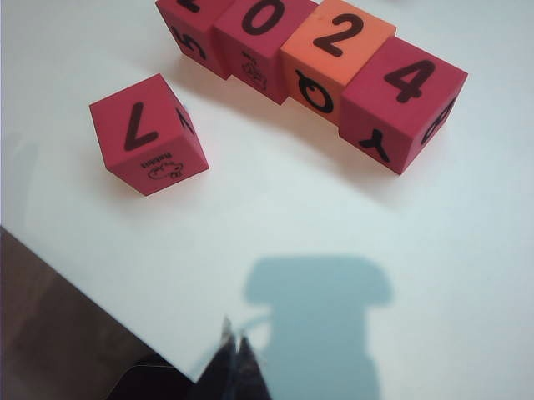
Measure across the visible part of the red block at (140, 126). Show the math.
Real span: about 6.9 cm
Edges: (124, 89), (166, 186)
Apparent span = sqrt((166 - 124)^2 + (186 - 89)^2) = 106 px
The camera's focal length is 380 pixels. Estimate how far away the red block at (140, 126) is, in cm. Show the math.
Depth = focal length * real span / apparent span = 380 * 6.9 / 106 = 24.7 cm
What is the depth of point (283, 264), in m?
0.241
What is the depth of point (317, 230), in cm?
24.5
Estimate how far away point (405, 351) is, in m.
0.213
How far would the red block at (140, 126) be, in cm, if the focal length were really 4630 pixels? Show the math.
Depth = focal length * real span / apparent span = 4630 * 6.9 / 106 = 301.4 cm
